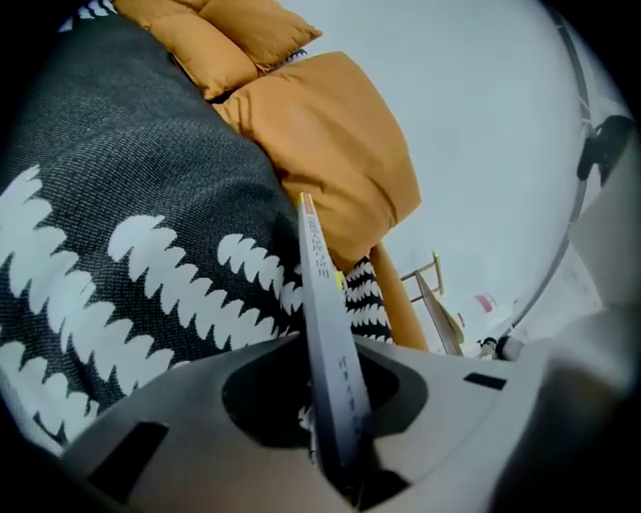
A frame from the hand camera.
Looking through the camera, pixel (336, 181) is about 0.303 m away.
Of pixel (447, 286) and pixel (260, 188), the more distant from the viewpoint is pixel (447, 286).
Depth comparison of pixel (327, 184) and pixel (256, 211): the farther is pixel (327, 184).
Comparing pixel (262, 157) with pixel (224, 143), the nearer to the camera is pixel (224, 143).
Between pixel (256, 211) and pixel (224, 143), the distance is 0.099 m.
